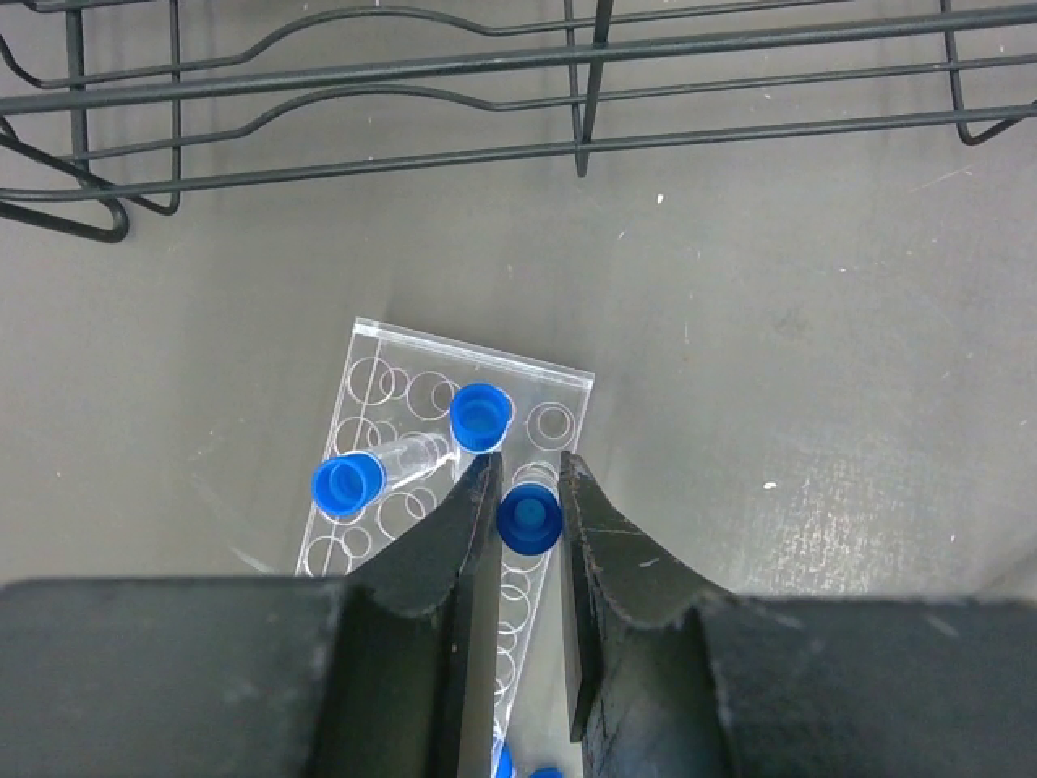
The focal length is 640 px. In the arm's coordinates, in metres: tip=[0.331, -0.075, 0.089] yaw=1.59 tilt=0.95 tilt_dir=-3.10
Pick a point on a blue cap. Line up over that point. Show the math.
Blue cap: at (480, 409)
Going straight down, the gripper lands at: (530, 471)
Offset right in the image ≈ -0.011 m
Offset up in the image ≈ 0.014 m
Image right, in the arm's axes = (cos(yaw), sin(yaw)) = (cos(1.59), sin(1.59)) = (-0.019, 1.000)
Image up, in the arm's axes = (-sin(yaw), cos(yaw)) = (-1.000, -0.019)
Move = offset right * image right + offset up * image up = -0.011 * (-0.019, 1.000) + 0.014 * (-1.000, -0.019) = (-0.014, -0.011) m
Goal = tip + move = (0.331, -0.075) + (-0.014, -0.011) = (0.317, -0.086) m
Length of the move = sqrt((-0.014)^2 + (-0.011)^2) = 0.018 m
Lined up before moving (within 0.02 m)? 0.018 < 0.02, so yes
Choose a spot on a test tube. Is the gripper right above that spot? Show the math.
Test tube: at (350, 478)
Going straight down, the gripper lands at: (530, 471)
Offset right in the image ≈ -0.038 m
Offset up in the image ≈ -0.001 m
Image right, in the arm's axes = (cos(yaw), sin(yaw)) = (cos(1.59), sin(1.59)) = (-0.019, 1.000)
Image up, in the arm's axes = (-sin(yaw), cos(yaw)) = (-1.000, -0.019)
Move = offset right * image right + offset up * image up = -0.038 * (-0.019, 1.000) + (-0.001) * (-1.000, -0.019) = (0.002, -0.038) m
Goal = tip + move = (0.331, -0.075) + (0.002, -0.038) = (0.333, -0.113) m
Length of the move = sqrt(0.002^2 + (-0.038)^2) = 0.038 m
Lined up (within 0.02 m)? 0.038 >= 0.02, so no
